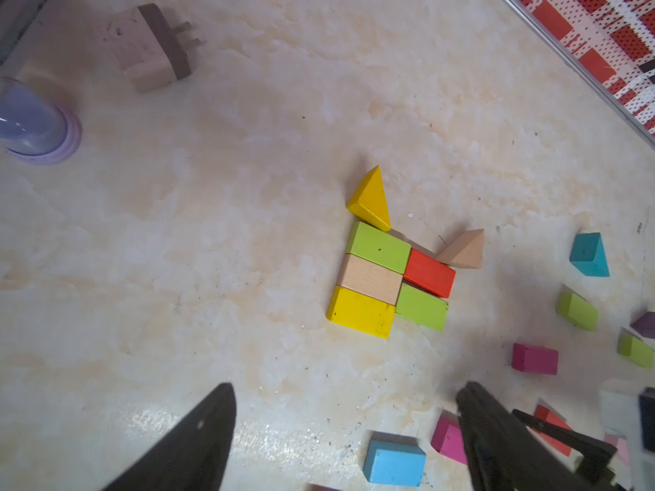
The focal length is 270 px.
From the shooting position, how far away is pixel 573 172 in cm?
37.2

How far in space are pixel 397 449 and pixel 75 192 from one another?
33.1 cm

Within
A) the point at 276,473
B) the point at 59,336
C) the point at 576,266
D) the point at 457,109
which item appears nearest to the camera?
the point at 59,336

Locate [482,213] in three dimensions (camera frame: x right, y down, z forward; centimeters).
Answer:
(18.7, -3.6, 31.9)

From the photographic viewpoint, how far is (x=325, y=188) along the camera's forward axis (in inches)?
10.40

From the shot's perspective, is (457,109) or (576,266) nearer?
(457,109)

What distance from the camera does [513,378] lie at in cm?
32.1

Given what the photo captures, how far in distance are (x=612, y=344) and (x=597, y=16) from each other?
452 millimetres

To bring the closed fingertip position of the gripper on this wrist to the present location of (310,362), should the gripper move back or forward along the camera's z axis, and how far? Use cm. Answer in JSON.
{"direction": "forward", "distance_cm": 15.6}

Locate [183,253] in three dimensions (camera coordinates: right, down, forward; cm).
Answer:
(-11.2, 0.5, 22.7)

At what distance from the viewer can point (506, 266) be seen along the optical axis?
1.070ft

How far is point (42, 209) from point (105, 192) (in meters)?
0.036

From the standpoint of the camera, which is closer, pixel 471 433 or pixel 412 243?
pixel 471 433

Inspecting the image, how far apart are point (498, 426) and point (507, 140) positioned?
366 mm

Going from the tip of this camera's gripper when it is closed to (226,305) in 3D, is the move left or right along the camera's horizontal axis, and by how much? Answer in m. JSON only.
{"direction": "left", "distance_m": 0.089}

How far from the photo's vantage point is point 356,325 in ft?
0.824

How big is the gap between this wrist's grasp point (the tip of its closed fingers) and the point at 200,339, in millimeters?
171

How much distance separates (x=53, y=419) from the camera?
0.657 ft

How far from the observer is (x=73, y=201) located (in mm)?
209

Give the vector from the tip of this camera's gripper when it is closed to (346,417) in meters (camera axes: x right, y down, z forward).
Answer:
(0.012, 0.101, 0.163)

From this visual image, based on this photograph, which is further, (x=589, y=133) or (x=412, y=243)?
(x=589, y=133)

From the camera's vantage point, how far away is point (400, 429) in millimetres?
274

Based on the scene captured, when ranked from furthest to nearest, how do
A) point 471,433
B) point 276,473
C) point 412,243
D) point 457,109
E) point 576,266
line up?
point 576,266 → point 457,109 → point 412,243 → point 276,473 → point 471,433

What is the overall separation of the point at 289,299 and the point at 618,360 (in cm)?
49.7

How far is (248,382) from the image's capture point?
0.774 ft

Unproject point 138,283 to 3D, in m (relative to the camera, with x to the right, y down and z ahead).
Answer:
(-0.140, 0.026, 0.218)

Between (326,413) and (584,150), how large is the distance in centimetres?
49.0
